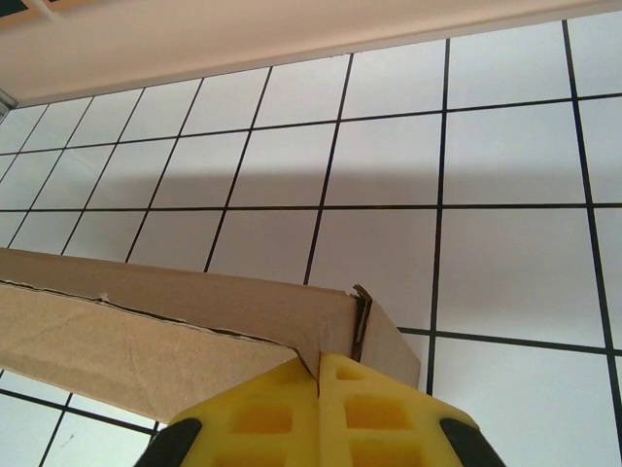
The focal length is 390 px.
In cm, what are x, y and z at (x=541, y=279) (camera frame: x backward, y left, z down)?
(-25.3, -15.4, 2.8)

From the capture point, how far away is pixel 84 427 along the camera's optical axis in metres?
0.315

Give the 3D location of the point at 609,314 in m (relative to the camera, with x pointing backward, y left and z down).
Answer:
(-0.232, -0.182, 0.047)

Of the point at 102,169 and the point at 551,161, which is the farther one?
the point at 102,169

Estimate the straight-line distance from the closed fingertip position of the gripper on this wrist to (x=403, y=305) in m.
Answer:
0.194

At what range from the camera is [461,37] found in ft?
1.242

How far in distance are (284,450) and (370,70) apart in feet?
1.330

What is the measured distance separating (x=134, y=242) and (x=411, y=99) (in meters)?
0.312

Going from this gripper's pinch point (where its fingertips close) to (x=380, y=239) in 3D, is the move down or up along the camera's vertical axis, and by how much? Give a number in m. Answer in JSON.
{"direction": "up", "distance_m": 0.033}

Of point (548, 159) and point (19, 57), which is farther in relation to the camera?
point (19, 57)

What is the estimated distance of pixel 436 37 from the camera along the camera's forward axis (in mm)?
390

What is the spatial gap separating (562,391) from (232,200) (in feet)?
0.986

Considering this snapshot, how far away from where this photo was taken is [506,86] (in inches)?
13.13

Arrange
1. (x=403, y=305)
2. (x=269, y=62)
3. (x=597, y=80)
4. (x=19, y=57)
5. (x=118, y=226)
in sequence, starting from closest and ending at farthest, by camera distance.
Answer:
(x=403, y=305), (x=597, y=80), (x=118, y=226), (x=269, y=62), (x=19, y=57)

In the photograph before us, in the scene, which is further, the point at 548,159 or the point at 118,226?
the point at 118,226

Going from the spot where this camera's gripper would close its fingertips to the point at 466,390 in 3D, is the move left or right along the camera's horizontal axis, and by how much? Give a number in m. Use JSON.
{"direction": "right", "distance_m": 0.095}

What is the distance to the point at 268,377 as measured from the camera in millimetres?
79

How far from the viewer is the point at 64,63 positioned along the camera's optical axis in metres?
0.576

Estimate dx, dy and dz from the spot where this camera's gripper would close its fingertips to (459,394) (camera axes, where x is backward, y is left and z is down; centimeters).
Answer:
(-14.5, -9.1, 6.4)

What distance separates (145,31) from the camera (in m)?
0.495

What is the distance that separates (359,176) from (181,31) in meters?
0.327

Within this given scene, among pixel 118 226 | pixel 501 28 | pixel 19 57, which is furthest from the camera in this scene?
pixel 19 57

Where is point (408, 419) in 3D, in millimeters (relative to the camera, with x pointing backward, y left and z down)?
(-65, -17, 31)

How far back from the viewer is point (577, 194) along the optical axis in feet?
0.890

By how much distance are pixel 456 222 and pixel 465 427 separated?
0.251m

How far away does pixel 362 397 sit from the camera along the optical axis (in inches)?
2.79

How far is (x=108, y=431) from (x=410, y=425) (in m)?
0.327
